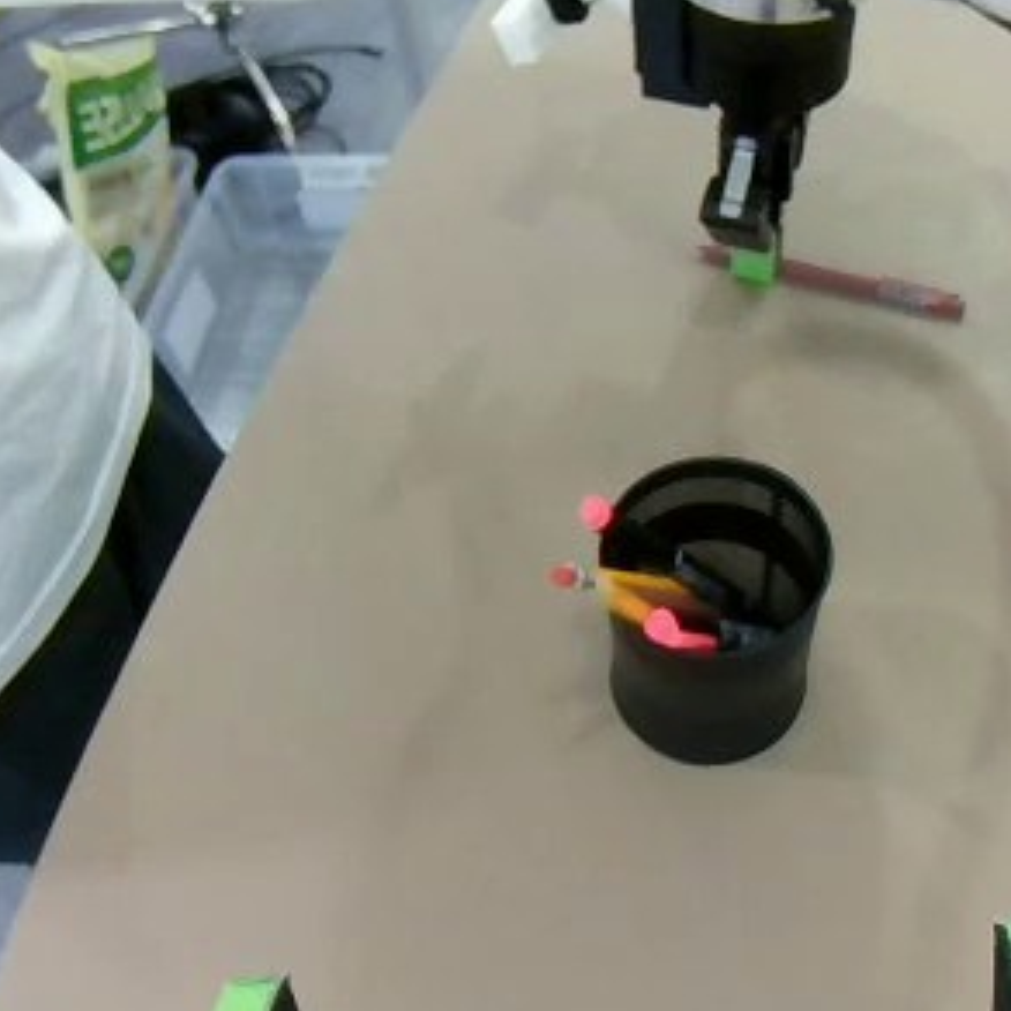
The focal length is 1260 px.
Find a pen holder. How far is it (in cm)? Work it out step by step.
Position in the image: (721, 521)
Edges: (714, 458), (714, 763)
Size in pixels = 763 - 458 = 305 px
Physical size ≈ 12.1 cm
Depth = focal length * physical size / size in pixels = 1260 * 12.1 / 305 = 50.0 cm
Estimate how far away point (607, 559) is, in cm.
44.4
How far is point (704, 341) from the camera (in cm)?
61.1
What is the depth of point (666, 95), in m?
0.529
